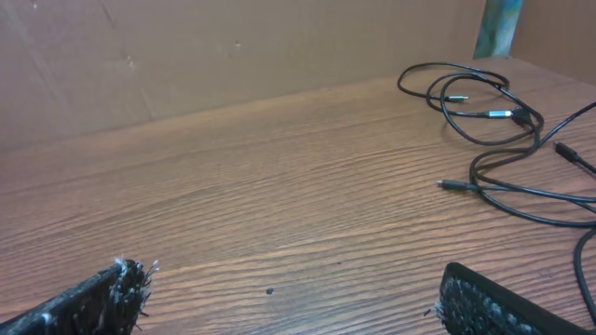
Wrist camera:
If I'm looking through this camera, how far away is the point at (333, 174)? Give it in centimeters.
38.1 cm

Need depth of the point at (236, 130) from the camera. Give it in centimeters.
51.1 cm

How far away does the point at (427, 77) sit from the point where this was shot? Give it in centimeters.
58.8 cm

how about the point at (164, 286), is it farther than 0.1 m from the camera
yes

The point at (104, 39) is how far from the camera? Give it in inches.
20.0 in

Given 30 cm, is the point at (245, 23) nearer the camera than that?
no

